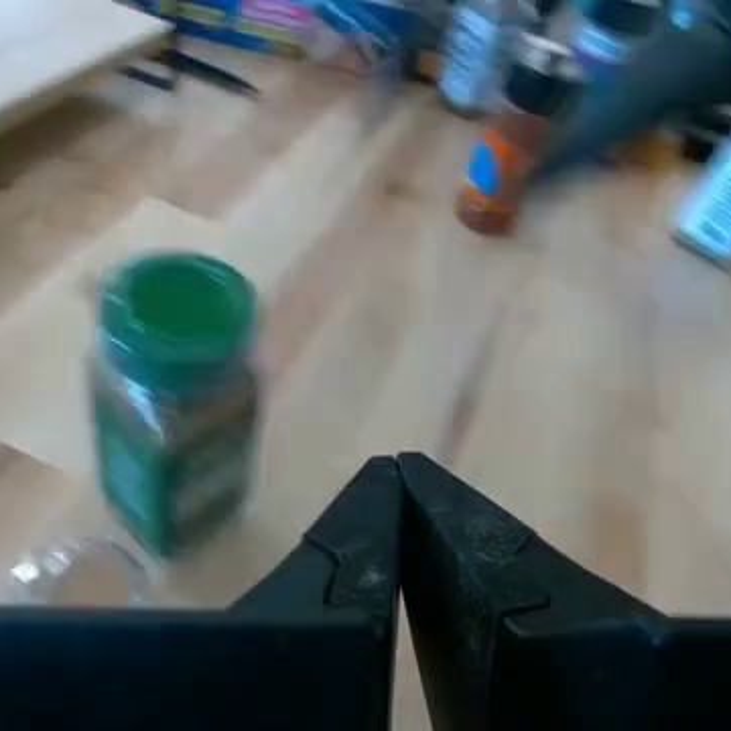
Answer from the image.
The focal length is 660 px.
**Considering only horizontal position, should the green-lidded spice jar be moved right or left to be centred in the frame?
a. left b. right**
b.

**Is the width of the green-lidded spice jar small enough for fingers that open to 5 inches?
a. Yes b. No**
a.

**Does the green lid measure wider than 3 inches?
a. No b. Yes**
a.

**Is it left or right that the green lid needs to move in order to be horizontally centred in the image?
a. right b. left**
a.

